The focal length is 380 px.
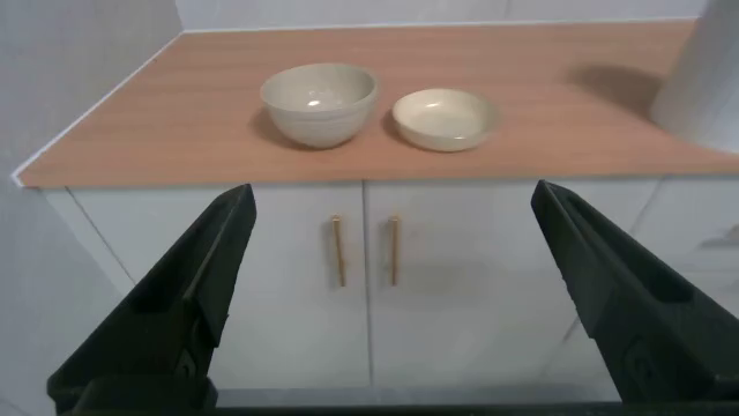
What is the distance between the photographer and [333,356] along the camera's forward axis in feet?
2.527

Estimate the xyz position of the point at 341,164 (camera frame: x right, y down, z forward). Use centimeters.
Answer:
(-3.4, -5.8, 44.2)

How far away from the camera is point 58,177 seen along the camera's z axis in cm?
43.8

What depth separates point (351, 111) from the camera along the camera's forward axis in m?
0.405

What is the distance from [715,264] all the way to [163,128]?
2.769ft

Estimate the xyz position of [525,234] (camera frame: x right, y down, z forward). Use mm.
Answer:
(217, 29, 520)

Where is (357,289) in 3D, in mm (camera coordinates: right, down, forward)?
(-21, 123, 608)

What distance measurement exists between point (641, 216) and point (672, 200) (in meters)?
0.039

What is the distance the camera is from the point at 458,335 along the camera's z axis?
701mm

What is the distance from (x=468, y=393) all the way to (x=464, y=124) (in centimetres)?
66.1

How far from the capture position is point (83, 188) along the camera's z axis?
462mm

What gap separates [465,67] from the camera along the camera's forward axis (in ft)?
2.218

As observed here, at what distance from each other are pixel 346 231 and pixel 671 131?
47.2 cm

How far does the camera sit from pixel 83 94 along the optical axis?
533 millimetres

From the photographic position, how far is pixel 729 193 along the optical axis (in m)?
0.475

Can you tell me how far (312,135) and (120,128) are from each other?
0.974ft

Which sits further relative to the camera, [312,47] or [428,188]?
[312,47]

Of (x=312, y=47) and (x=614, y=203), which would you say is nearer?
(x=614, y=203)

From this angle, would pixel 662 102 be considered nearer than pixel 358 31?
Yes

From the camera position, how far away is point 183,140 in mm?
490

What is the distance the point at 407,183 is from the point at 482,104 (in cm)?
17.6
